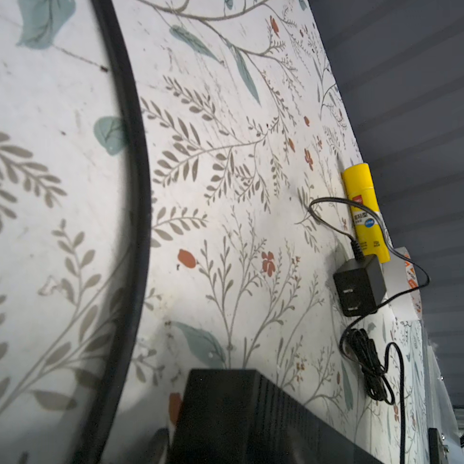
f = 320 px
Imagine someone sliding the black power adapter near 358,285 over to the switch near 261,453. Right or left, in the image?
left
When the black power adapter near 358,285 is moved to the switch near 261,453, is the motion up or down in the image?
down
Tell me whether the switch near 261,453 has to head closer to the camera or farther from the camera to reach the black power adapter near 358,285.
farther
